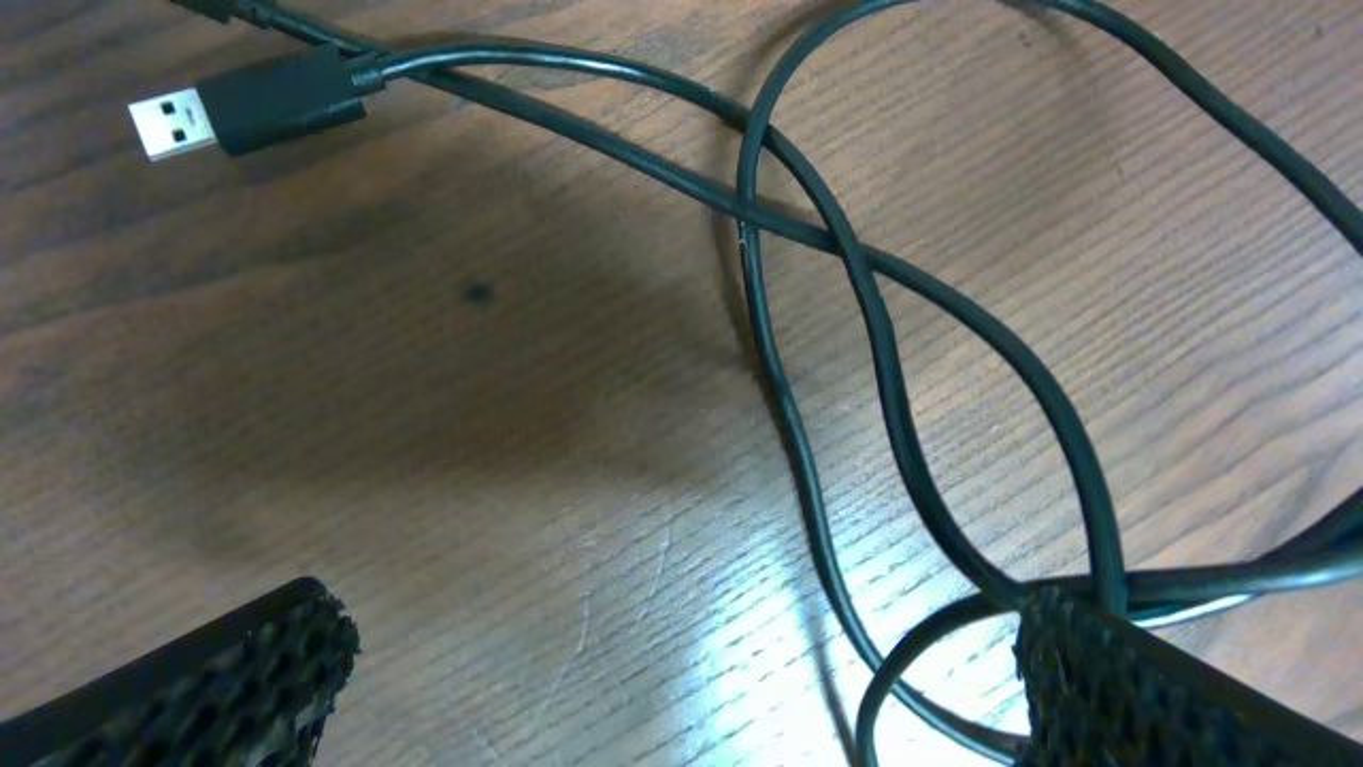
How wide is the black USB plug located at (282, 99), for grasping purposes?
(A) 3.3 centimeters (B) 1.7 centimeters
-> B
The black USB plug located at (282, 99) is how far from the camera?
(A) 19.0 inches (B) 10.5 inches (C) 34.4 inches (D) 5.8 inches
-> D
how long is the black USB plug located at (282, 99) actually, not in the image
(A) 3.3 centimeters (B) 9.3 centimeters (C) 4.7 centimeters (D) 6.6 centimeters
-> C
